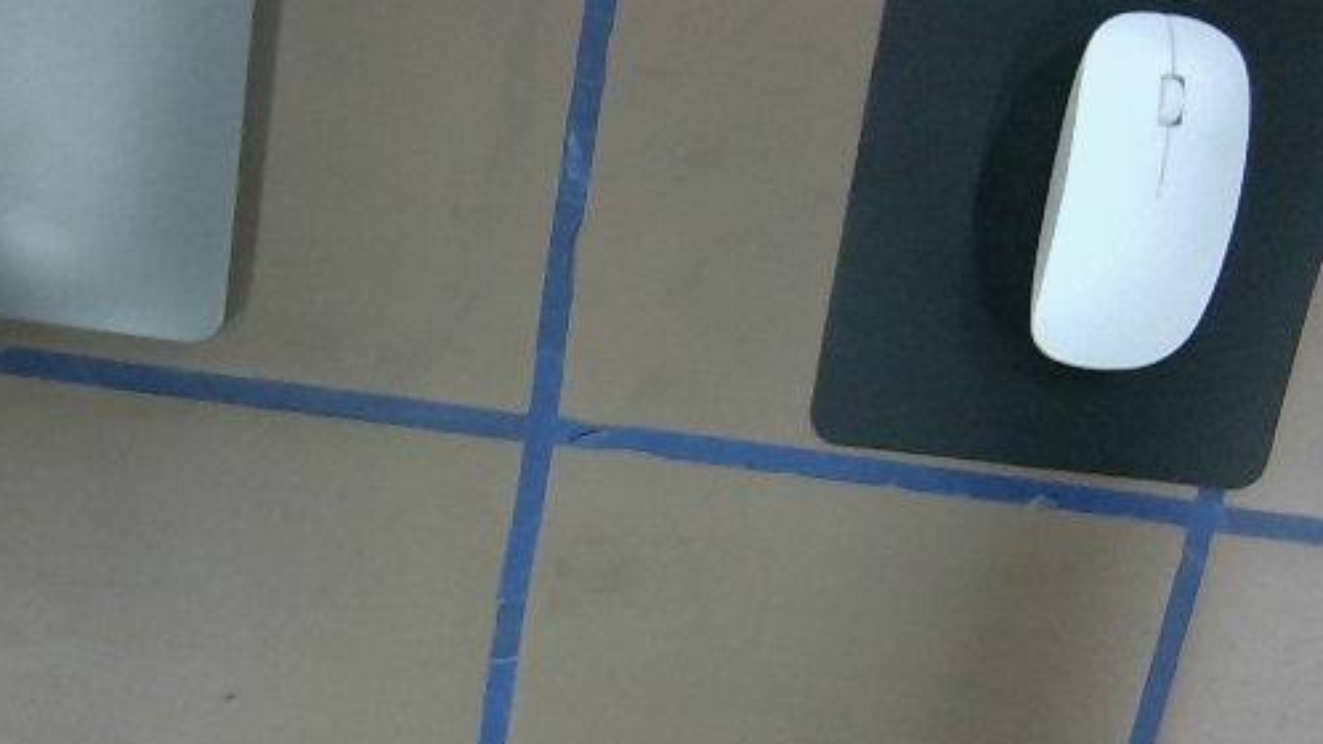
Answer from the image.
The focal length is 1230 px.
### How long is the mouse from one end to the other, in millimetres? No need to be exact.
113

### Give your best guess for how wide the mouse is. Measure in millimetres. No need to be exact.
60

